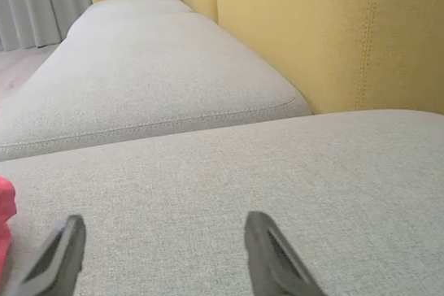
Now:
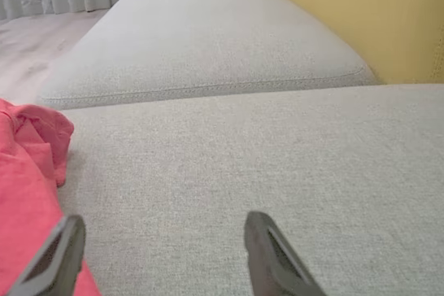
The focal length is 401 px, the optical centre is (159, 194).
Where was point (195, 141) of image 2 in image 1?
[132, 189]
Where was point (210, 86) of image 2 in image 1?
[153, 124]
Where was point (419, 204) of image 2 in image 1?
[338, 240]
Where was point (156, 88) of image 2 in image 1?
[101, 129]
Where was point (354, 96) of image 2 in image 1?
[283, 131]
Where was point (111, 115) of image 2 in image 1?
[51, 166]
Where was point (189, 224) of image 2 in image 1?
[124, 280]
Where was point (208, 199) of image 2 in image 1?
[142, 251]
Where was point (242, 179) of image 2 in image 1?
[175, 227]
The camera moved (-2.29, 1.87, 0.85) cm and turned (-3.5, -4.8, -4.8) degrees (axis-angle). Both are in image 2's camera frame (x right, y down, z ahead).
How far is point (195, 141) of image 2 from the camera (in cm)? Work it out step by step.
Same point in image 1: (132, 189)
Lens distortion: small
With the camera's turn undone = (132, 189) rotated by (3.5, 4.8, 4.8) degrees = (167, 164)
Shift in x = 167 - 195 = -28 px
Pixels from centre = 167 - 159 = 8 px
Depth = (focal length * move right - pixels from centre * move ahead) / shift = (401 * (-2.29) - 8 * 0.85) / (-28) = (-918.29 - 6.8) / (-28) = -925.09 / (-28) = 33.0 cm
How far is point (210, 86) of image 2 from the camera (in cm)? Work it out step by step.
Same point in image 1: (153, 124)
Lens distortion: small
With the camera's turn undone = (153, 124) rotated by (3.5, 4.8, 4.8) degrees = (194, 99)
Shift in x = 194 - 210 = -16 px
Pixels from centre = 194 - 159 = 35 px
Depth = (focal length * move right - pixels from centre * move ahead) / shift = (401 * (-2.29) - 35 * 0.85) / (-16) = (-918.29 - 29.75) / (-16) = -948.04 / (-16) = 59.3 cm
